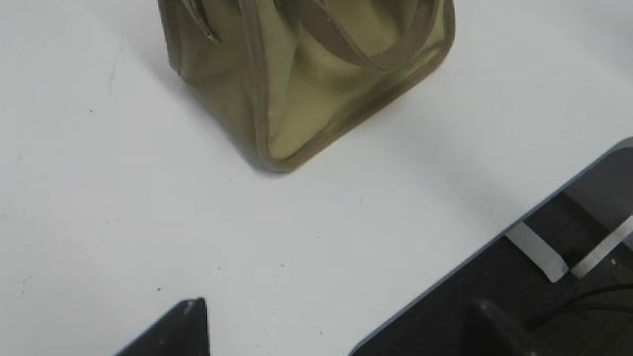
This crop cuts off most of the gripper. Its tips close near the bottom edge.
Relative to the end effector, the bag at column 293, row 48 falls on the left.
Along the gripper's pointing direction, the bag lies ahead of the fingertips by 11.2 inches.
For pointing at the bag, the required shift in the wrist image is up.
